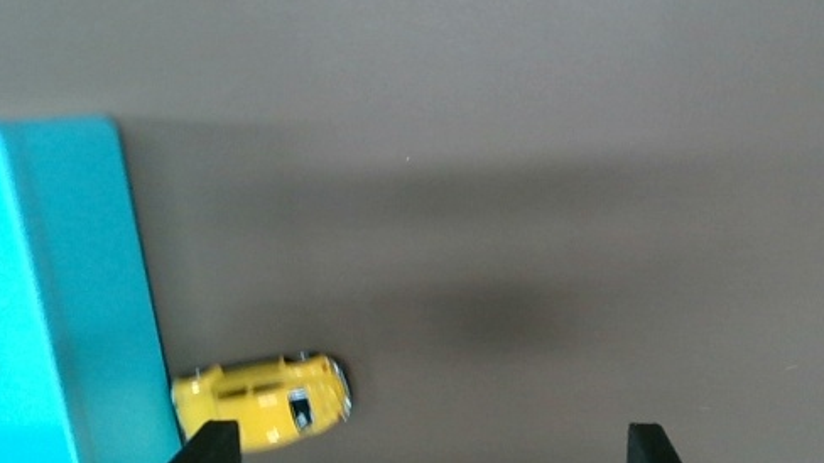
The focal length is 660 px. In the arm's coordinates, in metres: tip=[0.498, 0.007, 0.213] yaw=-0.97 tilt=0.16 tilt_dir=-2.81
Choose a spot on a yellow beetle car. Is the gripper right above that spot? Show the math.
Yellow beetle car: at (282, 401)
Where the gripper would land: (476, 204)
Gap right in the picture ≈ -0.114 m
Gap up in the picture ≈ -0.112 m
Picture right, in the arm's axes = (cos(yaw), sin(yaw)) = (cos(-0.97), sin(-0.97)) = (0.565, -0.825)
Picture up, in the arm's axes = (-sin(yaw), cos(yaw)) = (0.825, 0.565)
Move = gap right × picture right + gap up × picture up = -0.114 × (0.565, -0.825) + (-0.112) × (0.825, 0.565) = (-0.157, 0.031) m
Target = tip + move = (0.498, 0.007) + (-0.157, 0.031) = (0.341, 0.038) m
Length of the move = √((-0.157)² + 0.031²) = 0.160 m
Lined up (within 0.02 m)? 0.160 ≥ 0.02, so no
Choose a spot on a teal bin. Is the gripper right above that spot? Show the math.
Teal bin: at (17, 453)
Where the gripper would land: (476, 204)
Gap right in the picture ≈ -0.302 m
Gap up in the picture ≈ -0.164 m
Picture right, in the arm's axes = (cos(yaw), sin(yaw)) = (cos(-0.97), sin(-0.97)) = (0.565, -0.825)
Picture up, in the arm's axes = (-sin(yaw), cos(yaw)) = (0.825, 0.565)
Move = gap right × picture right + gap up × picture up = -0.302 × (0.565, -0.825) + (-0.164) × (0.825, 0.565) = (-0.306, 0.156) m
Target = tip + move = (0.498, 0.007) + (-0.306, 0.156) = (0.192, 0.163) m
Length of the move = √((-0.306)² + 0.156²) = 0.343 m
Lined up (within 0.02 m)? 0.343 ≥ 0.02, so no
